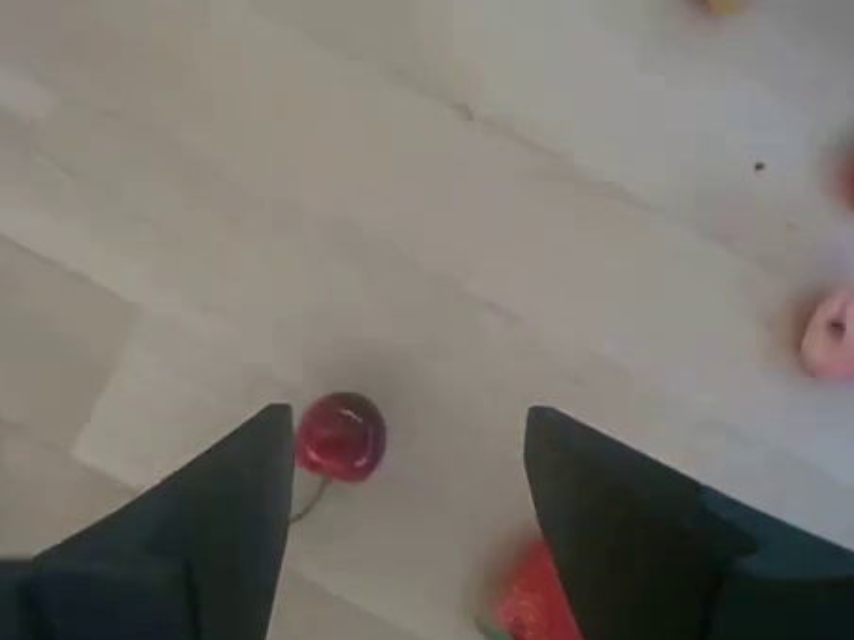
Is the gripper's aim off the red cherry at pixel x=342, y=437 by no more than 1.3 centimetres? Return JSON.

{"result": false}

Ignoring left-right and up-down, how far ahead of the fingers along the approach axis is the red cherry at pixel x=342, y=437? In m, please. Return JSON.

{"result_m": 0.041}

